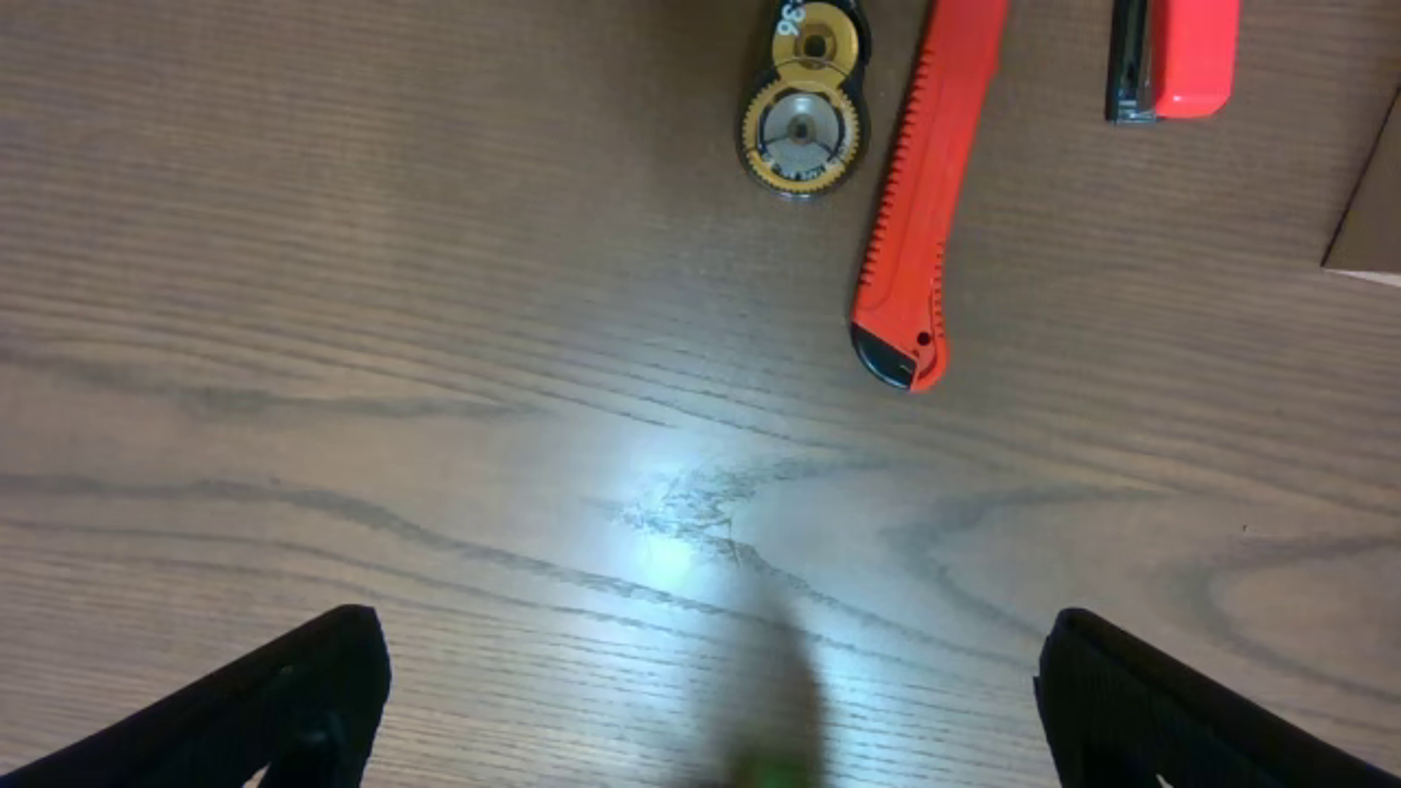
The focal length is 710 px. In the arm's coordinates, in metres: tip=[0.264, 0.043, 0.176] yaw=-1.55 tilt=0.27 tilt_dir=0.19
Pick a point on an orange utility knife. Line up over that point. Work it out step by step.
Orange utility knife: at (898, 314)
Where the gripper would land: (724, 391)
Offset right in the picture ≈ 0.063 m
Offset up in the picture ≈ 0.033 m
Picture right, in the arm's axes = (cos(yaw), sin(yaw)) = (cos(-1.55), sin(-1.55)) = (0.021, -1.000)
Picture up, in the arm's axes = (-sin(yaw), cos(yaw)) = (1.000, 0.021)
Move = offset right × picture right + offset up × picture up = 0.063 × (0.021, -1.000) + 0.033 × (1.000, 0.021) = (0.034, -0.062) m
New position = tip + move = (0.264, 0.043) + (0.034, -0.062) = (0.298, -0.019) m
Distance to move = √(0.034² + (-0.062)²) = 0.071 m
Lined up before the move (within 0.02 m)? 0.071 ≥ 0.02, so no
